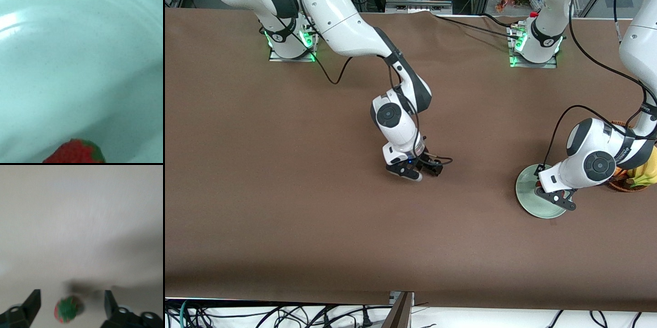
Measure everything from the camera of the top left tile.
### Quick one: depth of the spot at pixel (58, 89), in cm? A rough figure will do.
17 cm

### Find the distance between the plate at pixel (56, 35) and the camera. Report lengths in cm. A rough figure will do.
17 cm

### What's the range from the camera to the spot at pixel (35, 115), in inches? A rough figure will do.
7 in

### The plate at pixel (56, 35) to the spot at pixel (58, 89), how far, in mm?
30 mm

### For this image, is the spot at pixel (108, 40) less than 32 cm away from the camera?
Yes

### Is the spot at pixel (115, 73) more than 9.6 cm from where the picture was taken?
Yes

